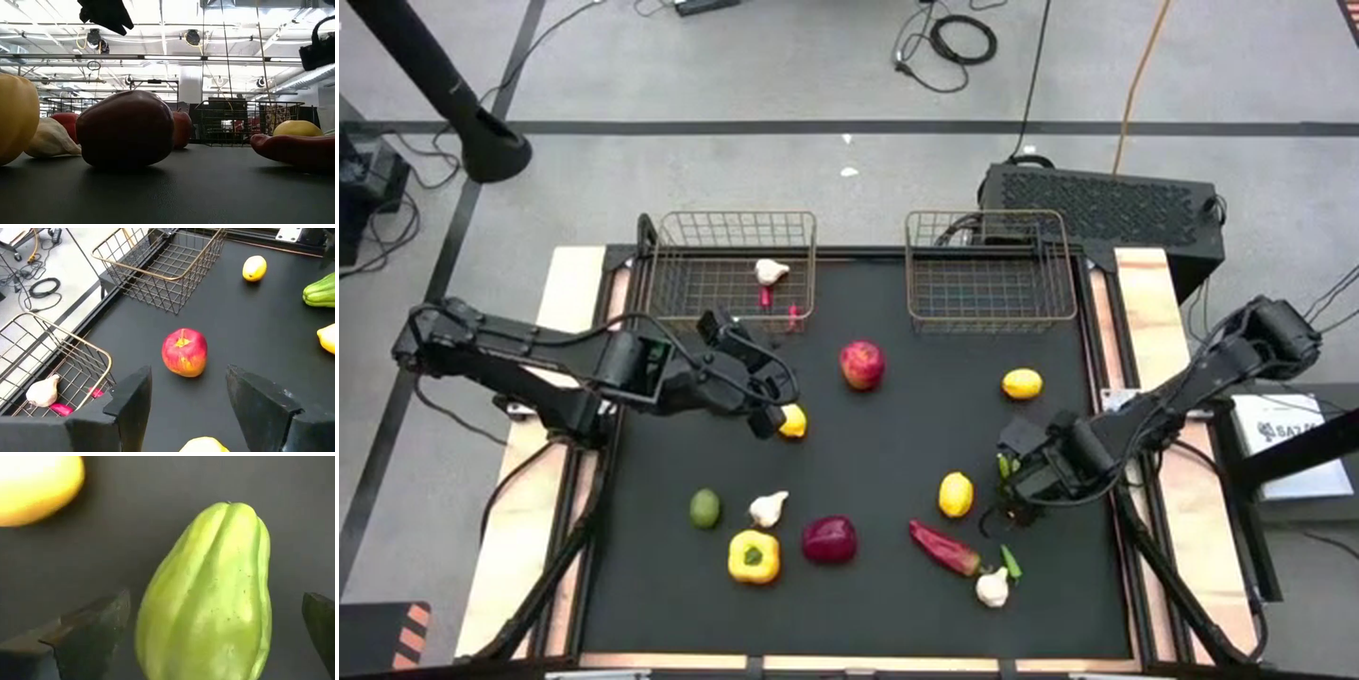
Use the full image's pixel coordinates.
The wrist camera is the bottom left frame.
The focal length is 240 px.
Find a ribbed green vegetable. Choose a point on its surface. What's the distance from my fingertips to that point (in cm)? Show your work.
Where the fingertips would meet: pixel (220, 599), depth ≈ 10.9 cm
Ribbed green vegetable: pixel (210, 601), depth ≈ 9.8 cm
Ahead = object depth − fingertip depth = 9.8 − 10.9 = -1.1 cm
Right of the fingertips ≈ -0.5 cm
Down from the fingertips ≈ -0.1 cm
Straight-line distance = √(ahead² + right² + down²) = √((-1.1)² + (-0.5)² + (-0.1)²) = 1.2 cm
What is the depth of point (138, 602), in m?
0.16
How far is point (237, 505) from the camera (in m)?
0.12
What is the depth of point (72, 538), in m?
0.15
